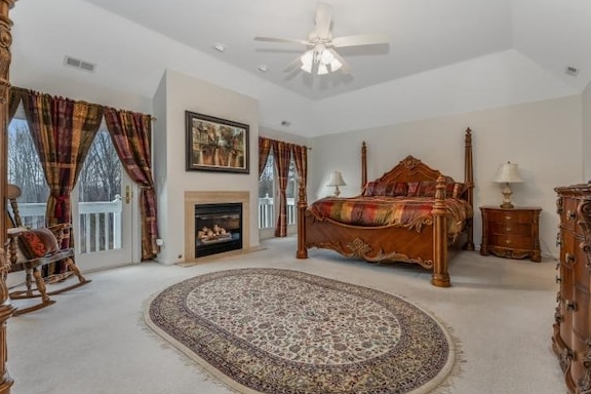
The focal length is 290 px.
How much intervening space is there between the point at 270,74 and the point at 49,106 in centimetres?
291

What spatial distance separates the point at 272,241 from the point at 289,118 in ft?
8.55

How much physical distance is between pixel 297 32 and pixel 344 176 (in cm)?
358

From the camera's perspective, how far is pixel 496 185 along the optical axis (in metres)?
4.61

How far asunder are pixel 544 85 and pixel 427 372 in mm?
4568

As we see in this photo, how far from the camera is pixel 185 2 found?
3073 millimetres

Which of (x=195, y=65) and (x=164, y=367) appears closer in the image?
(x=164, y=367)

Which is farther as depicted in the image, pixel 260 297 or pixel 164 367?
pixel 260 297

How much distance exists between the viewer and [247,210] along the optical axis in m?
5.11

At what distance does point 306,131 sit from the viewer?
6920mm

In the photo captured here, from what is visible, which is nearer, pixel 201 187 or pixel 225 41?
pixel 225 41

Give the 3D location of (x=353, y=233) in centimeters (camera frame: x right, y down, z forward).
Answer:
(77, 48, 382)

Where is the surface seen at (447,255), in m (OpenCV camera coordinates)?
(1.70, 0.66, 3.20)

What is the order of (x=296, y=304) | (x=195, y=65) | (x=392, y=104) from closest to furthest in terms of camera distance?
1. (x=296, y=304)
2. (x=195, y=65)
3. (x=392, y=104)

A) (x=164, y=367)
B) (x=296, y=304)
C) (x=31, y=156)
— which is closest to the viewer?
(x=164, y=367)

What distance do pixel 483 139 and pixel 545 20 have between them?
6.87 ft

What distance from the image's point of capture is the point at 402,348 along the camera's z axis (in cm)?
180

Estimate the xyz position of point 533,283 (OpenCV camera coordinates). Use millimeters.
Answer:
(2496, 910, 2977)

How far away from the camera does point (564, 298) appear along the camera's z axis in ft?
5.00

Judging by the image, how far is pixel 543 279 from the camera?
3098 mm

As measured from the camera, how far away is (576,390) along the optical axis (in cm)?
116

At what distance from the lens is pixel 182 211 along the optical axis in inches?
168

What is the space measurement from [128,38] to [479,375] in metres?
4.56
